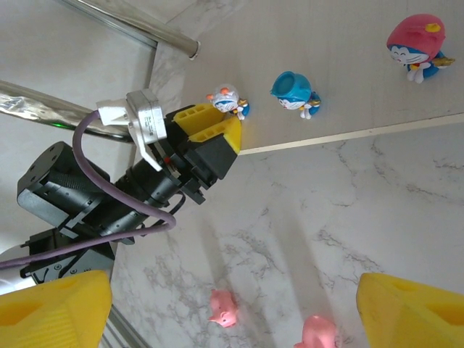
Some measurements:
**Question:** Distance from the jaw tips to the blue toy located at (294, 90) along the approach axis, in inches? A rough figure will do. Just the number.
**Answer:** 6

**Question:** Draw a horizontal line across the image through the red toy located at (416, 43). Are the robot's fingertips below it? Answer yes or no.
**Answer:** Yes

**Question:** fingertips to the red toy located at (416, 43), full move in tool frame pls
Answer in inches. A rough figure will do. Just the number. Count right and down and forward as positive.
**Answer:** (4, -3, 4)

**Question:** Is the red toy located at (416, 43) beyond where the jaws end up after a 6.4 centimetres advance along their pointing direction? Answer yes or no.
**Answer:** Yes

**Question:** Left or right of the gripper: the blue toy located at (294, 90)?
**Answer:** right

